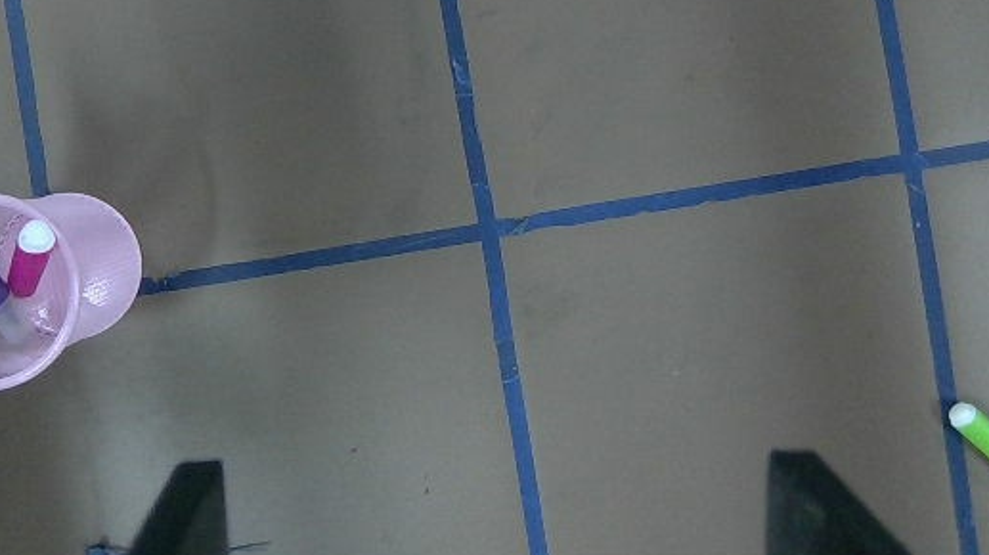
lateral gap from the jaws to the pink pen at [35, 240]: 18.4 centimeters to the left.
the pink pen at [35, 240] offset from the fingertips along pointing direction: 23.3 centimeters.
